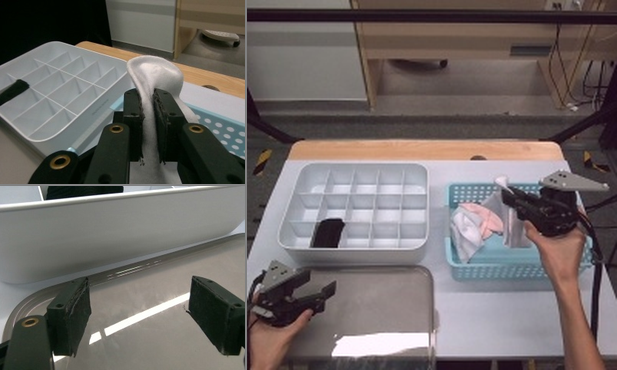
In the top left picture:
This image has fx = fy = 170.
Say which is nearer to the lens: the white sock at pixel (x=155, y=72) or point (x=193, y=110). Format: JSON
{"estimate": "white sock at pixel (x=155, y=72)"}
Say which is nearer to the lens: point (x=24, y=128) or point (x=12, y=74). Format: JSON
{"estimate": "point (x=24, y=128)"}
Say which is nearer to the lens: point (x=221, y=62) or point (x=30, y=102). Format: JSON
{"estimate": "point (x=30, y=102)"}
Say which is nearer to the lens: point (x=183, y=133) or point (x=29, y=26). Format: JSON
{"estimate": "point (x=183, y=133)"}
